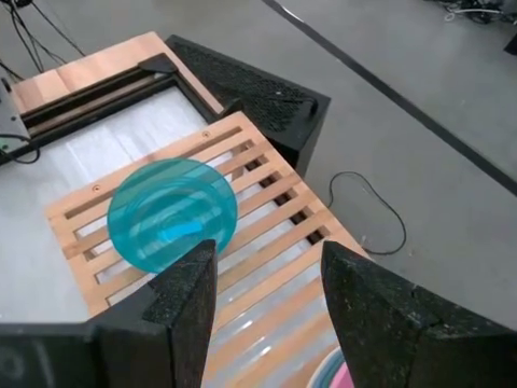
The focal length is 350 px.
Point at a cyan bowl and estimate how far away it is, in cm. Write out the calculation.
Position in the image: (171, 217)
Endpoints: (109, 232), (233, 192)
Apparent size = √((233 - 109)² + (232 - 192)²) = 130 px
Actual size ≈ 11.7 cm
Depth = focal length · actual size / apparent size = 350 · 11.7 / 130 = 31.5 cm
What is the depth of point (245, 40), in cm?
216.9
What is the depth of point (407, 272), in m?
1.449
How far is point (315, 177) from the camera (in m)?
1.670
